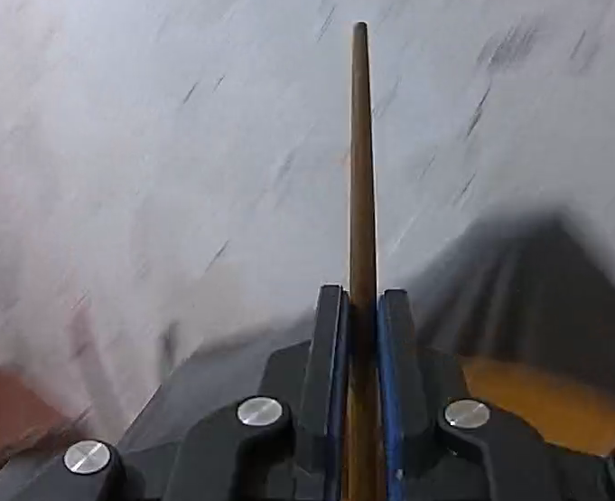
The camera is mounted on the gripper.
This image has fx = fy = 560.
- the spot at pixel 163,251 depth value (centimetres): 88.7
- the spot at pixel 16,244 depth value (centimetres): 154.5
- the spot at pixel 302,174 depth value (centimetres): 61.4
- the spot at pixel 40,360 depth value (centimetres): 178.0
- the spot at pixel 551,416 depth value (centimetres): 20.7
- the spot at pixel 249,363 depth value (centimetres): 43.5
